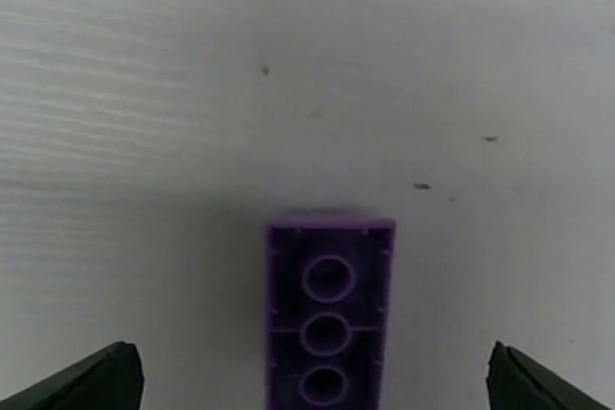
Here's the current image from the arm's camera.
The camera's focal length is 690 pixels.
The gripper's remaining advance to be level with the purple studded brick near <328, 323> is 2.3 centimetres.
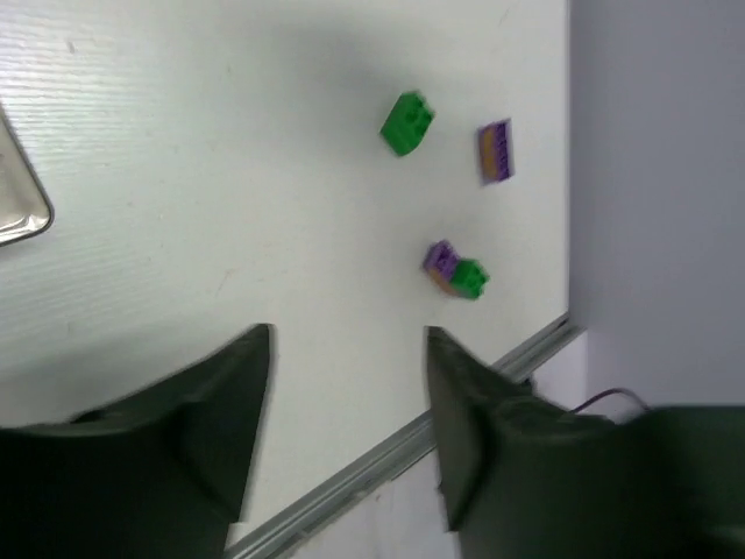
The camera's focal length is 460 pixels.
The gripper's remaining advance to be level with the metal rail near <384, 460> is 7.4 centimetres.
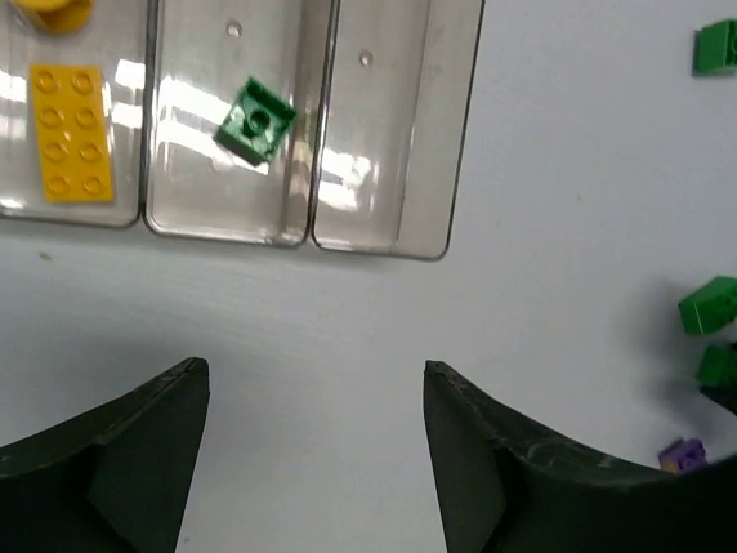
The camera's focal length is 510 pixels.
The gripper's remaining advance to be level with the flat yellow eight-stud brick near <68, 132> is 14.1 centimetres.
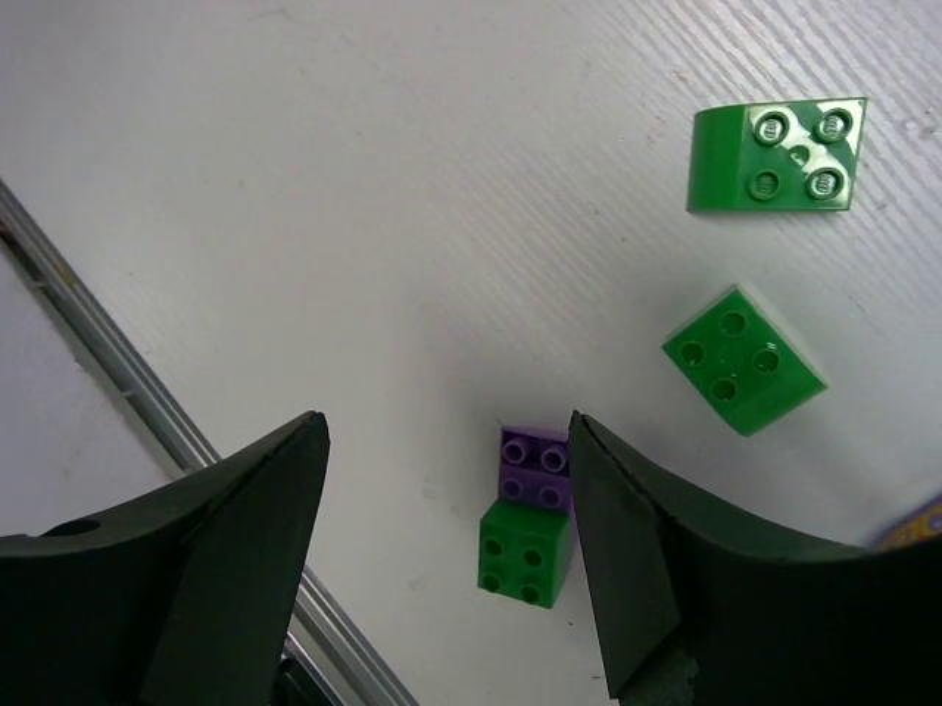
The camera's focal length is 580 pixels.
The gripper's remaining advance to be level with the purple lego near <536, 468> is 3.2 centimetres.
